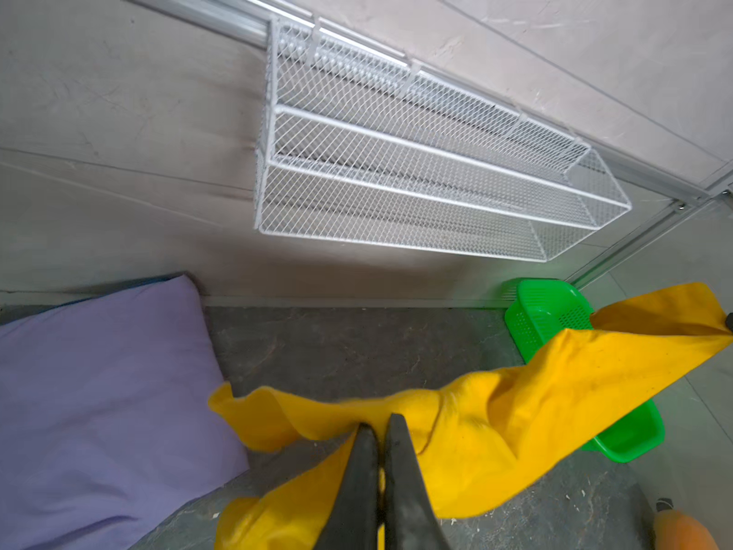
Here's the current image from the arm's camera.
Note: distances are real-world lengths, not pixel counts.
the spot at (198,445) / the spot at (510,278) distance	67.6 cm.
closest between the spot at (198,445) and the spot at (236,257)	The spot at (198,445).
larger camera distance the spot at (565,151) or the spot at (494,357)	The spot at (494,357).
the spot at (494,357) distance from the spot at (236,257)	57.6 cm.
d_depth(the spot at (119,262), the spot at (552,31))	14.5 cm.
